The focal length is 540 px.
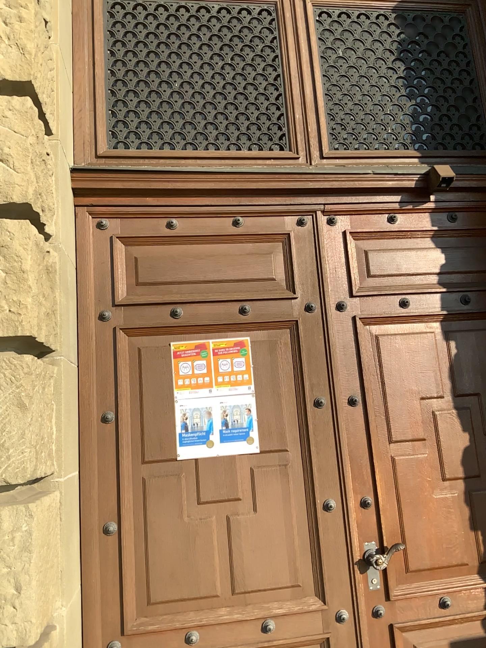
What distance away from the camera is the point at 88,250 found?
2807 mm

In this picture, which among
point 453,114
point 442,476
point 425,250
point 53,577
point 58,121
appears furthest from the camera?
point 453,114

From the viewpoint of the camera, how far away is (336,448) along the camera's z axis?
281 cm

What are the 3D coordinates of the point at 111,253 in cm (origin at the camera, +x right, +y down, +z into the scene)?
(-69, -34, 285)

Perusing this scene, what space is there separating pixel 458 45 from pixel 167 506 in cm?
331

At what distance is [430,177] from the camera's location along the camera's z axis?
122 inches

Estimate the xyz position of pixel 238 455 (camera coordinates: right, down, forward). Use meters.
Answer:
(-0.02, 0.71, 2.75)

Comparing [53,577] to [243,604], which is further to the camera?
[243,604]

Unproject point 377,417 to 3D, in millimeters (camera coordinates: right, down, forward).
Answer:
(725, 540, 2885)

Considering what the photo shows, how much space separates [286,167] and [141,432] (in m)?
1.65

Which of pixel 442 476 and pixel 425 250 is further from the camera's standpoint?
pixel 425 250

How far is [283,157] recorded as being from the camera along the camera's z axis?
10.1 ft

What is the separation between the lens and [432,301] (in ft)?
10.1

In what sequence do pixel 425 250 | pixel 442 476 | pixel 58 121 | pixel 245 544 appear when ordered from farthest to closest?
pixel 425 250, pixel 442 476, pixel 245 544, pixel 58 121

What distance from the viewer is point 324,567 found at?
8.83 feet

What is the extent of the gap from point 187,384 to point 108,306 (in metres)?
0.58

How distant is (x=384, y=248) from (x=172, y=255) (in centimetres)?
121

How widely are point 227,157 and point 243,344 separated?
3.44 ft

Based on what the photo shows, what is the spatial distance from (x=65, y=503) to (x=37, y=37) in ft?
6.54

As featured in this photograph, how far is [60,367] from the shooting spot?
7.60 feet

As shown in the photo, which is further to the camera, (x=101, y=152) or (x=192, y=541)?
(x=101, y=152)

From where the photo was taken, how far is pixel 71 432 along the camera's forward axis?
7.77 ft

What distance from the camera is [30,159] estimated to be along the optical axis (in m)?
2.11
